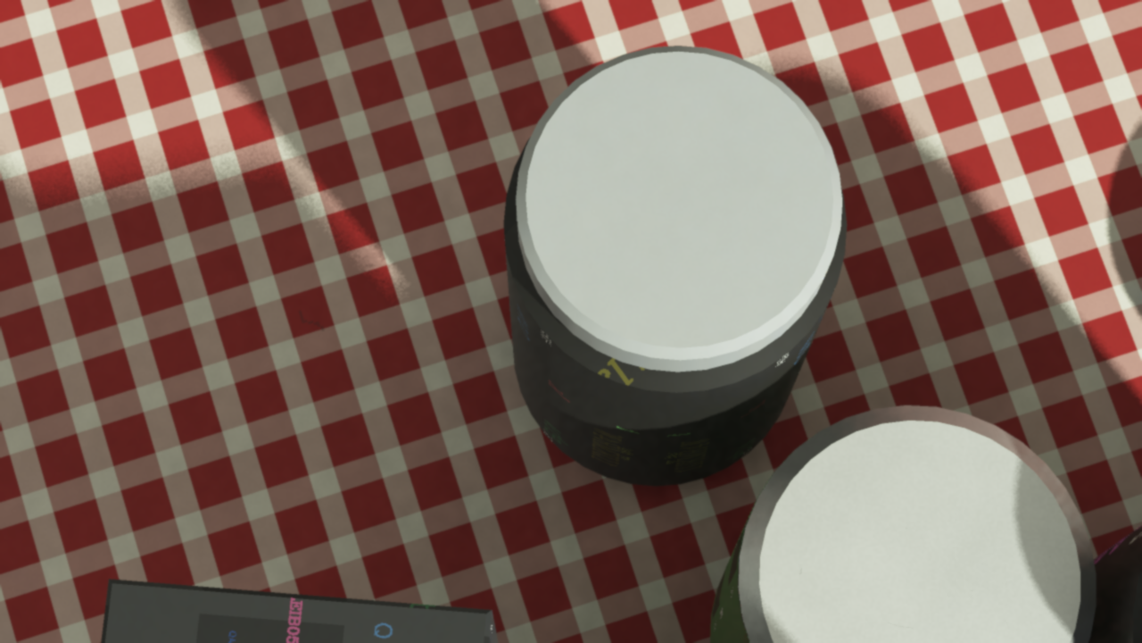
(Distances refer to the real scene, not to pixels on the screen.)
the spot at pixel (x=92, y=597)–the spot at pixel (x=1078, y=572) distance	0.25 meters
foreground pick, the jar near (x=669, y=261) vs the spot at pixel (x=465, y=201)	the jar near (x=669, y=261)
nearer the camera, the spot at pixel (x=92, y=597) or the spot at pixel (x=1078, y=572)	the spot at pixel (x=1078, y=572)
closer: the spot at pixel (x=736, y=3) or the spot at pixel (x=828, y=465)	the spot at pixel (x=828, y=465)
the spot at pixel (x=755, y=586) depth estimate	0.54 meters
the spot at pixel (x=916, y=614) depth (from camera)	0.53 meters
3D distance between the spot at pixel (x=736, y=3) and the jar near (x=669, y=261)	0.18 meters
